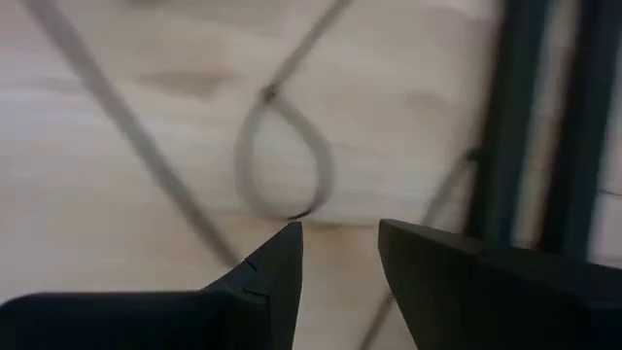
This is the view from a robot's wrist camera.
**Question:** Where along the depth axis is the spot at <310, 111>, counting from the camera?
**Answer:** 16.0 cm

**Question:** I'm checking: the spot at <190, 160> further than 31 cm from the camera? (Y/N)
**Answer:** N

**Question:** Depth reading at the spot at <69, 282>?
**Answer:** 14.0 cm

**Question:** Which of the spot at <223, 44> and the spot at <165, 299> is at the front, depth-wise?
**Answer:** the spot at <165, 299>

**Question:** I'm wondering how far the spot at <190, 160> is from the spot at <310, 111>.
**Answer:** 6.4 cm

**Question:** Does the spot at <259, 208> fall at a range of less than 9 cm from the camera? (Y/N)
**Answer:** N

